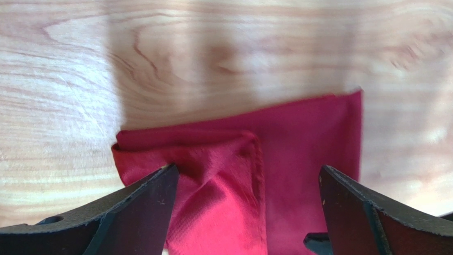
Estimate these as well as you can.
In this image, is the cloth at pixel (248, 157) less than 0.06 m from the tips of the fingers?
yep
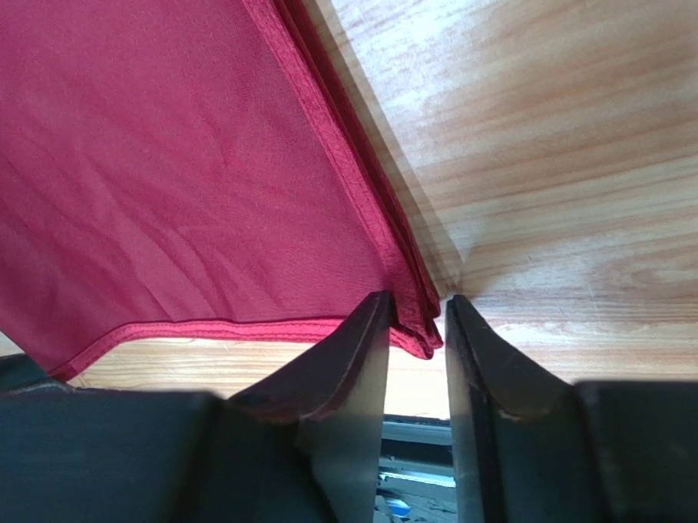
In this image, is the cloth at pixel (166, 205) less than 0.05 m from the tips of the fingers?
nope
